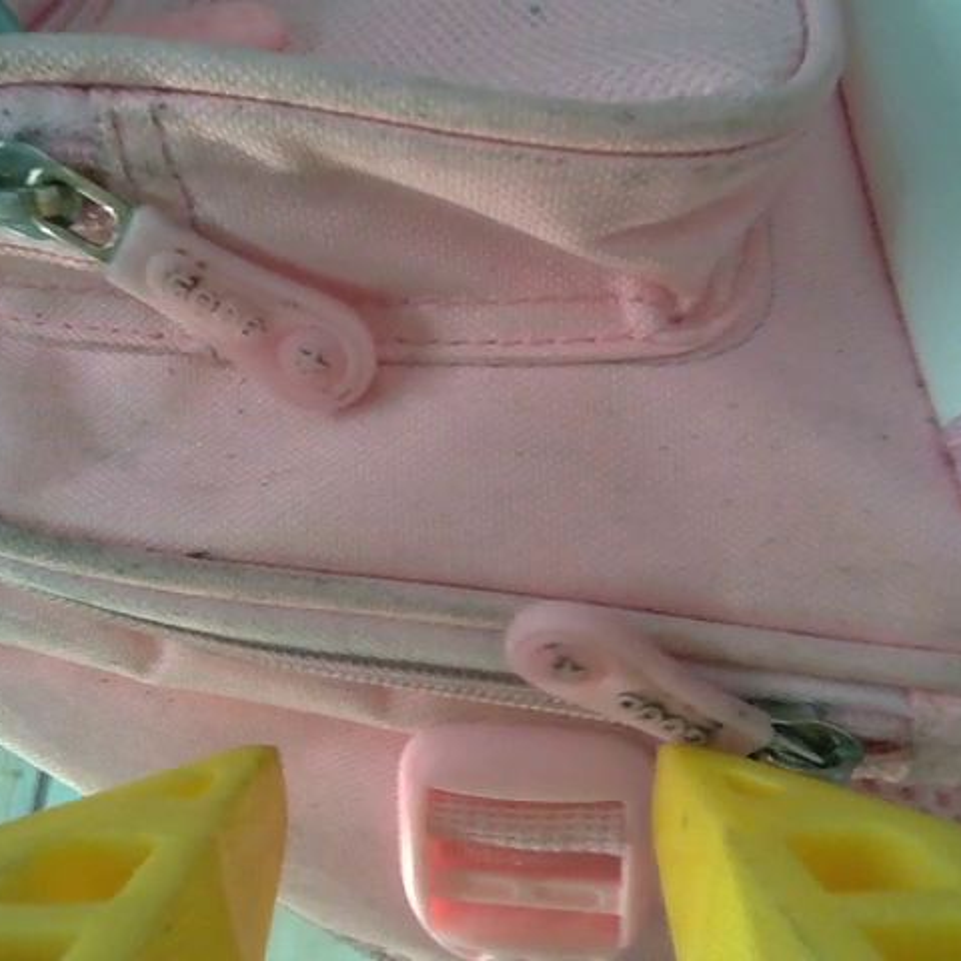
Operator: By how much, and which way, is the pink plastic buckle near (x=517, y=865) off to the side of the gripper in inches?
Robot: 0.2 inches right
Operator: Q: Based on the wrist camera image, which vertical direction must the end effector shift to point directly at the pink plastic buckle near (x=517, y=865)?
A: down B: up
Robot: A
